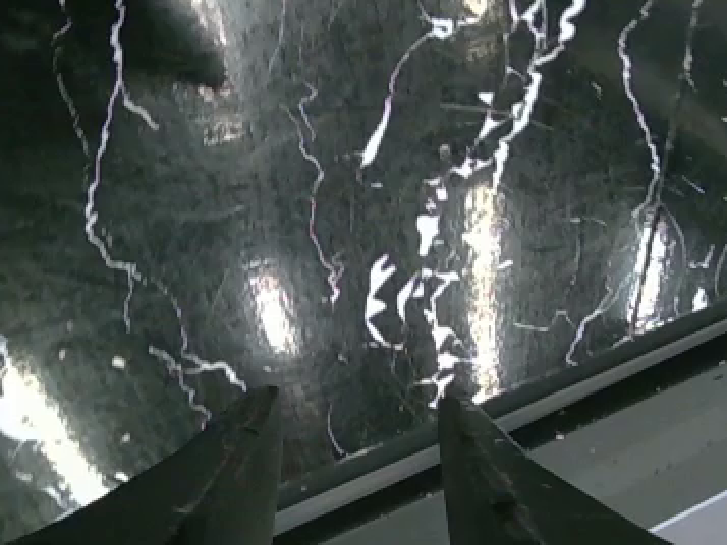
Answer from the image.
Between point (x=650, y=454) and point (x=174, y=257), the lens is nearest to point (x=174, y=257).
Point (x=159, y=129) is at a depth of 0.180 metres.
Point (x=558, y=299) is at a depth of 0.277 metres.
